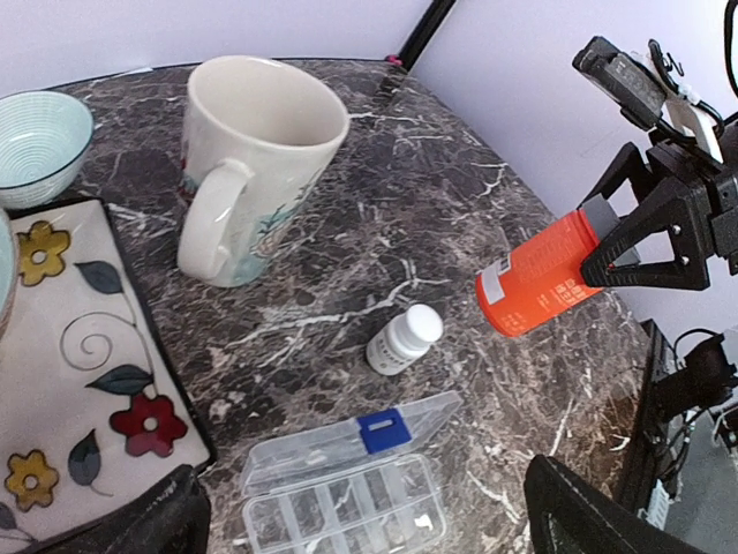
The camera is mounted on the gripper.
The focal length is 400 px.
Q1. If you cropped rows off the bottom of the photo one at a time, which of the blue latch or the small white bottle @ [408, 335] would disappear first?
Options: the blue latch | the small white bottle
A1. the blue latch

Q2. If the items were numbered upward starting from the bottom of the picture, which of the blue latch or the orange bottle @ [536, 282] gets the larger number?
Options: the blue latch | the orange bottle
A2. the orange bottle

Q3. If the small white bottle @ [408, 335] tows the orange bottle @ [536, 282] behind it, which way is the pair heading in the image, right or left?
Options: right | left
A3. left

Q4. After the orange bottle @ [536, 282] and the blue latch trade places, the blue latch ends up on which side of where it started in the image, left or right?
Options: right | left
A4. right

